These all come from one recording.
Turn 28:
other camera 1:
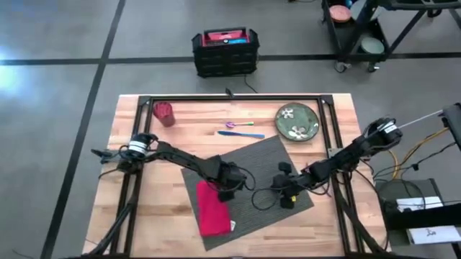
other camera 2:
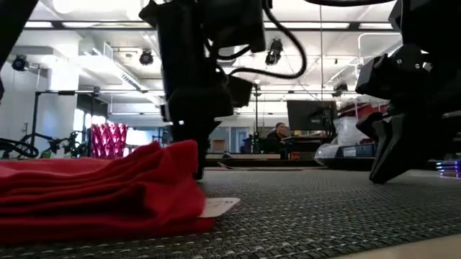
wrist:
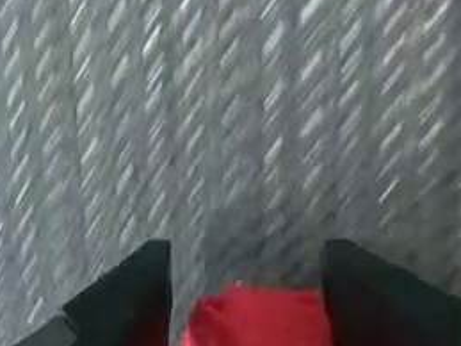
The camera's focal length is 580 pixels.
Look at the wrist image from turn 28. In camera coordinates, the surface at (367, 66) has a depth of 10.8 cm.
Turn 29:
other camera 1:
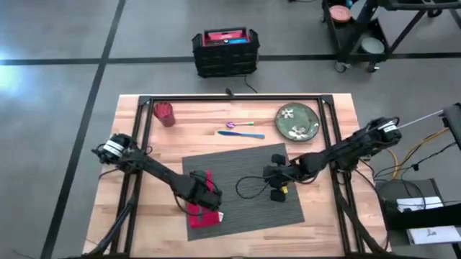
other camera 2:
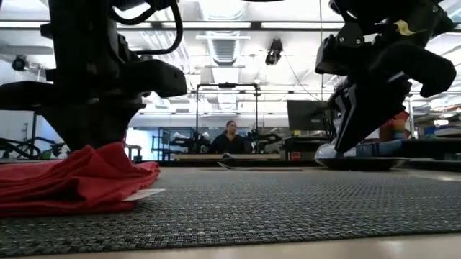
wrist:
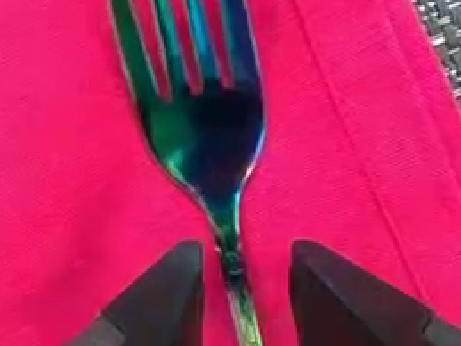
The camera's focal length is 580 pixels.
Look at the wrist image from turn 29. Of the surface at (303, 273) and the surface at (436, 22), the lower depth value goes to the surface at (303, 273).
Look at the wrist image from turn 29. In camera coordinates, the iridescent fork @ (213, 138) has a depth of 10.3 cm.
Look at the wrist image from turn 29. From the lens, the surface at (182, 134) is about 10.3 cm away.
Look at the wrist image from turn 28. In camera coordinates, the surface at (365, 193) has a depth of 11.3 cm.
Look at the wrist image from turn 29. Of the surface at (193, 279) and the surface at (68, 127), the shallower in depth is the surface at (193, 279).
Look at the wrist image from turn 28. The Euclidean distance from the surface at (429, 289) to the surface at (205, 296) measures 5.1 cm.
